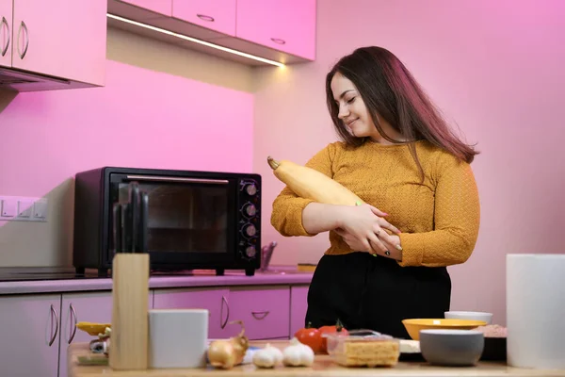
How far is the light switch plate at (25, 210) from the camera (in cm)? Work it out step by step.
Endpoints: (23, 199), (23, 220)
True size ≈ 7.1 cm
Apparent size = 220 − 199 = 21 px
Focal length ≈ 810 px
Depth = focal length × true size ÷ apparent size = 810 × 7.1 ÷ 21 = 273.9 cm
